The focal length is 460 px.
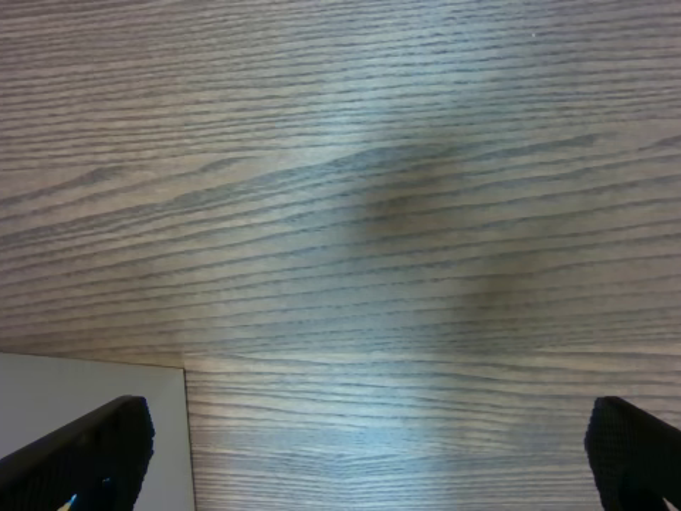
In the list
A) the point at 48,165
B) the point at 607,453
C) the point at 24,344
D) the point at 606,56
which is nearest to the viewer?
the point at 607,453

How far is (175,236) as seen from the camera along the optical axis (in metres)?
0.275

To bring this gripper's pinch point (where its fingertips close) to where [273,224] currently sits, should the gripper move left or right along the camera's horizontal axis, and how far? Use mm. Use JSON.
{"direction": "left", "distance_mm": 42}

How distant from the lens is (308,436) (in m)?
0.299

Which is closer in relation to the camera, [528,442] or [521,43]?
[521,43]

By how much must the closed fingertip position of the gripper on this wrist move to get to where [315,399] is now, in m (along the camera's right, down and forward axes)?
(-0.020, 0.056, 0.196)

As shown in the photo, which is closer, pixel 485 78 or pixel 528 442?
pixel 485 78

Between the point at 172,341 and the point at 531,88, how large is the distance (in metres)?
0.253

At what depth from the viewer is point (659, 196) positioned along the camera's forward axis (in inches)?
8.97

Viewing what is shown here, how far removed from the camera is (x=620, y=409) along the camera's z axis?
0.082 m

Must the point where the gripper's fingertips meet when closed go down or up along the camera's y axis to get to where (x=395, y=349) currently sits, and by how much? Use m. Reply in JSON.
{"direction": "down", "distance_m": 0.022}

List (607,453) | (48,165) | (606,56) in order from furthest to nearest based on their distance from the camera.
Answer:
(48,165)
(606,56)
(607,453)

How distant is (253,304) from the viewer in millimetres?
279

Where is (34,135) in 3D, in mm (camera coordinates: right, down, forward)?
(-176, -69, 271)

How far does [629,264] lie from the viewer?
23.9 cm

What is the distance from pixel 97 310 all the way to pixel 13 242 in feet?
0.214

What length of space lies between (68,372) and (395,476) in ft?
0.716

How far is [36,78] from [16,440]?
0.629 feet

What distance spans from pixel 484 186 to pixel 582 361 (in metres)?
0.117

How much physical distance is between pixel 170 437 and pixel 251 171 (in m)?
0.168

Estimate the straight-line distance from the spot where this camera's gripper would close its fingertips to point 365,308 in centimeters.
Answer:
17.5

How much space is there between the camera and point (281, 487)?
313 mm

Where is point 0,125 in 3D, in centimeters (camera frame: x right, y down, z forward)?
(-19.6, -7.5, 27.2)

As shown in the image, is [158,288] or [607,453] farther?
[158,288]

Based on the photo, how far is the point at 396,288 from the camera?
10.35 inches

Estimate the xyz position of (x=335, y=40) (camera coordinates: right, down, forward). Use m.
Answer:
(-0.002, -0.109, 0.232)

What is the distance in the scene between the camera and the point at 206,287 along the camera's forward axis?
28.1 cm
